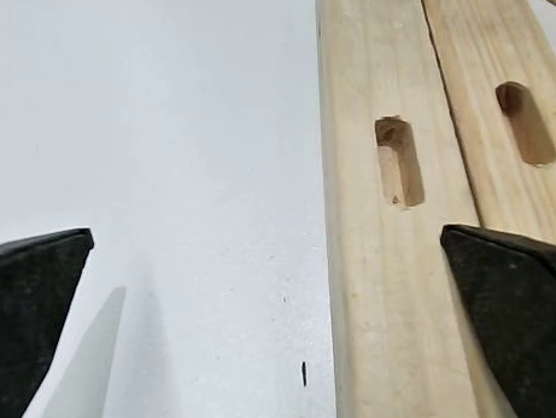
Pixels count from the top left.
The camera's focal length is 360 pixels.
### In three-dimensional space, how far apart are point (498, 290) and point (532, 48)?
100 mm

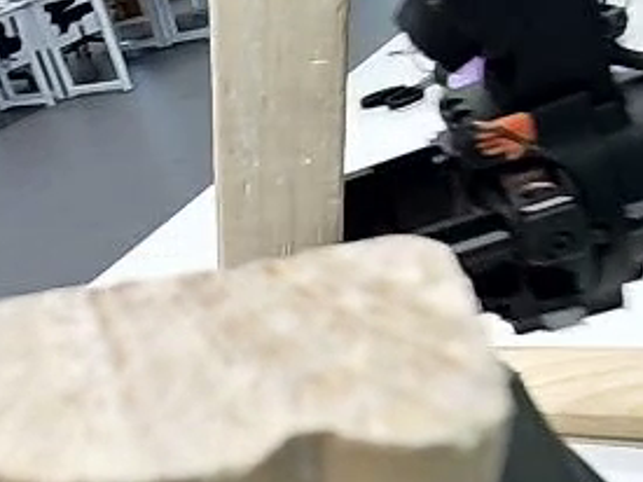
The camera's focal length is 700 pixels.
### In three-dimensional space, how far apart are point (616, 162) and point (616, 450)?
166 mm

